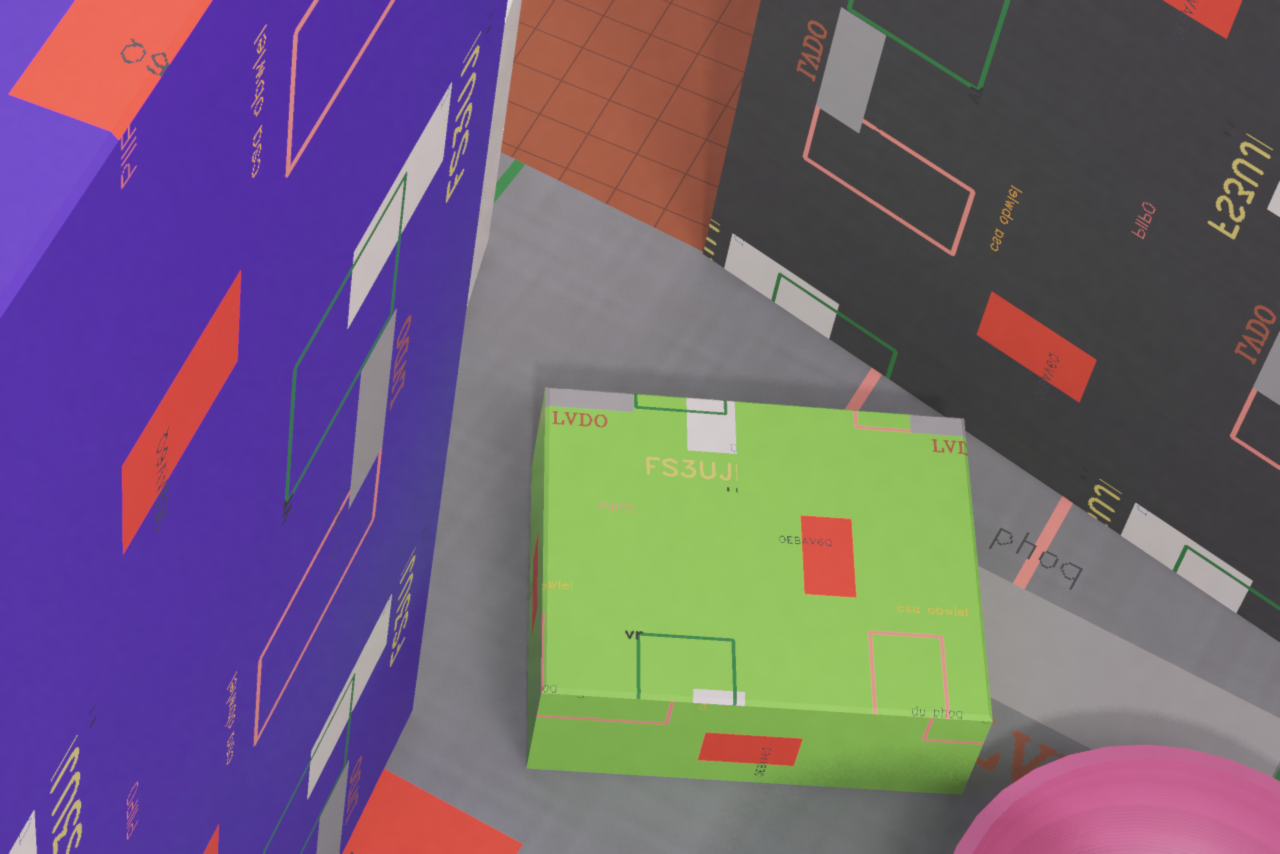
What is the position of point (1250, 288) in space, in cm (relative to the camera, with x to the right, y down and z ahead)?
(11.1, -2.5, 54.0)

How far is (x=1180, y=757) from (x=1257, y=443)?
0.063m

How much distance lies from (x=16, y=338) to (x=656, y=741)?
299mm

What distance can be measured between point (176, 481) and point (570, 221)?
31.3 centimetres

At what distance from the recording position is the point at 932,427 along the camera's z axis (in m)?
0.580

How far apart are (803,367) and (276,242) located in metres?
0.296

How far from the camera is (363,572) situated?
0.459 m

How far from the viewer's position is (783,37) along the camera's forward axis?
579 mm

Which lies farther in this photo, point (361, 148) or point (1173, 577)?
point (1173, 577)

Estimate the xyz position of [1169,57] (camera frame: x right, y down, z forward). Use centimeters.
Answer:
(9.2, -6.4, 51.9)

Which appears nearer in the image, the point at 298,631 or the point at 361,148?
the point at 361,148

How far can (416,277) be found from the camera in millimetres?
418

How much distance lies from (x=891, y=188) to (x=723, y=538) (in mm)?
81

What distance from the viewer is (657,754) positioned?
1.803 feet

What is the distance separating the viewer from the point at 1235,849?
1.799ft

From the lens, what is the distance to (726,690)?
0.537 meters

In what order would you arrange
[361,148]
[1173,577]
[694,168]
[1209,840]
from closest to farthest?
[361,148] → [1209,840] → [1173,577] → [694,168]

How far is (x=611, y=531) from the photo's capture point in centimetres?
55.5

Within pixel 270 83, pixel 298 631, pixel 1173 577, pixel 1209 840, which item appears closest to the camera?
pixel 270 83

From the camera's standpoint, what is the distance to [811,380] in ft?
2.033

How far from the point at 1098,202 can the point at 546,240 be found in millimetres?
133

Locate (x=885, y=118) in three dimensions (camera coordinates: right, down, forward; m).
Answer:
(0.047, -0.059, 0.574)

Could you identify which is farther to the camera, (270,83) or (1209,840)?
(1209,840)
